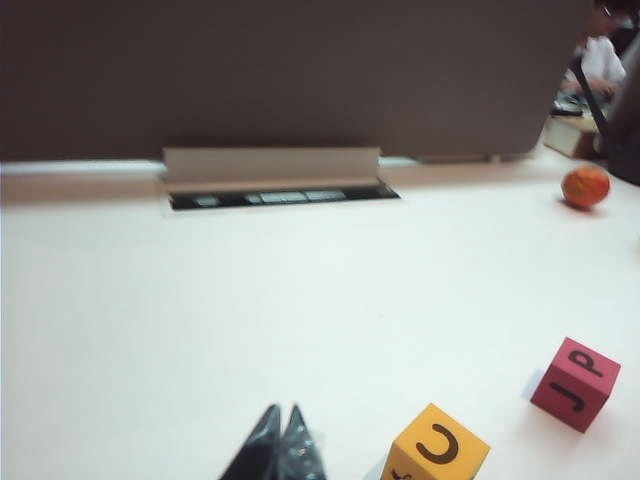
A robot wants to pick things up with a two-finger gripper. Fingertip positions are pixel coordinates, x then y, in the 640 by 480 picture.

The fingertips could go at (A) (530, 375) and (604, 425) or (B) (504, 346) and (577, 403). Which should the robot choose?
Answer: A

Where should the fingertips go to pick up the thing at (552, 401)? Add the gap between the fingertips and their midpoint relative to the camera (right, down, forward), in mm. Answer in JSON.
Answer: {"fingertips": [[534, 365], [613, 410]], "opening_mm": 72, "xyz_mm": [225, 134, 420]}

